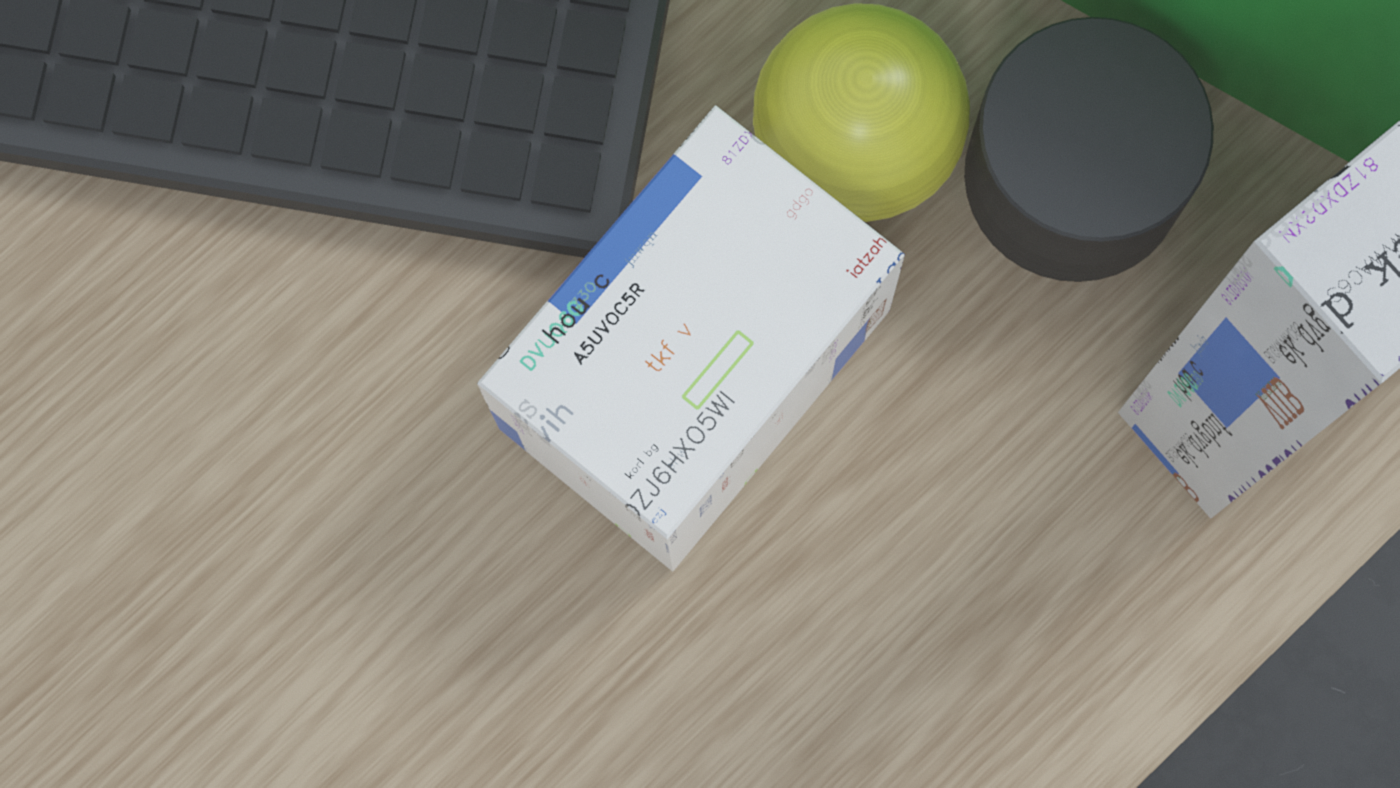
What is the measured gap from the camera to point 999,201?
649 mm

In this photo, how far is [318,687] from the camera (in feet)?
2.173

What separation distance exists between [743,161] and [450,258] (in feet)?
0.332

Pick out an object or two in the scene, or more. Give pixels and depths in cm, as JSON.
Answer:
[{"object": "box", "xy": [693, 337], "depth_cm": 61.6}]

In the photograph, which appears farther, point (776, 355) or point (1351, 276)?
point (776, 355)

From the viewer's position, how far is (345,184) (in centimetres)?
67.4

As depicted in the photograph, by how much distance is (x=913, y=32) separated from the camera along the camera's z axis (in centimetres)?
64.4

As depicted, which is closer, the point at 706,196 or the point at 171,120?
the point at 706,196

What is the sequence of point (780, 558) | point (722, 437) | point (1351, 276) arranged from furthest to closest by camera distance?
point (780, 558) → point (722, 437) → point (1351, 276)

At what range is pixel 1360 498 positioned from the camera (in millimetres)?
669

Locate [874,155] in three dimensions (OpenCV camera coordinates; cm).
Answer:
(4.4, -6.0, 63.7)

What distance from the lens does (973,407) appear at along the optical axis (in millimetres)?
675

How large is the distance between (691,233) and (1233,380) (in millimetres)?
137

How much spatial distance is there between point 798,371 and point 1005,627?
10.0 cm

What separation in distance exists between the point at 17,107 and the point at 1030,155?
269 mm

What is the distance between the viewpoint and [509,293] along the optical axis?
68.3 centimetres

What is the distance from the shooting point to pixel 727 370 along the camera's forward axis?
614mm

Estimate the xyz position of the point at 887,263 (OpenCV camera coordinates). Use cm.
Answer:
(4.6, -3.2, 61.9)
